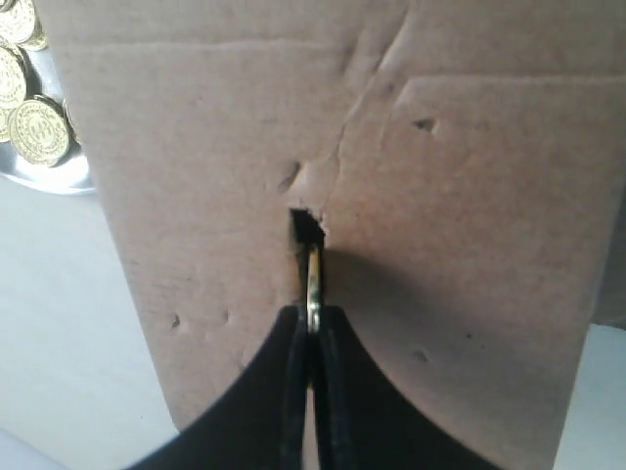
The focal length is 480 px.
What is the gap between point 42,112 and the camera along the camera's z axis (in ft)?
0.884

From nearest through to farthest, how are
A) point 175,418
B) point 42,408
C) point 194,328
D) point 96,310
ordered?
point 194,328, point 175,418, point 96,310, point 42,408

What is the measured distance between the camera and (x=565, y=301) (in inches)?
4.37

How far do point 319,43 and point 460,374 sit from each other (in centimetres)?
9.3

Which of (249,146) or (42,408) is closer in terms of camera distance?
(249,146)

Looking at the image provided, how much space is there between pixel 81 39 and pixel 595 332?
0.246 meters

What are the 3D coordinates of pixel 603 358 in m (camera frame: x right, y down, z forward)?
(0.144, 0.072, 0.239)

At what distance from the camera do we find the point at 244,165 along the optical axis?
0.121m

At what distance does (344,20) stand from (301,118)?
0.076ft

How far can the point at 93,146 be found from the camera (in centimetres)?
13.4

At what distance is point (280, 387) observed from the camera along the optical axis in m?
0.079

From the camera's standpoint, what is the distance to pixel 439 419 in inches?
5.58

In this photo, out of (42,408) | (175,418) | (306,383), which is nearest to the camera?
(306,383)

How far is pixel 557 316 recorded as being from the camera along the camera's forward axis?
0.114 meters

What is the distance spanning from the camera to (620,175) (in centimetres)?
9.5

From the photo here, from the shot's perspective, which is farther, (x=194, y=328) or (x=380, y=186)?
(x=194, y=328)

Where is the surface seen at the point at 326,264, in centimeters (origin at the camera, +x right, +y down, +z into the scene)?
(0.4, 1.4, 12.8)

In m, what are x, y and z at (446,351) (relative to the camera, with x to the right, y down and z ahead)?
(0.036, 0.037, 0.129)

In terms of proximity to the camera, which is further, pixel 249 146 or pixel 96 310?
pixel 96 310

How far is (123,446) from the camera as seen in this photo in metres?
0.440

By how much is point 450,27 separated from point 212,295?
0.326 feet

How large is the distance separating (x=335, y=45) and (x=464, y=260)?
0.188 feet

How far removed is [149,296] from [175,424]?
0.212ft
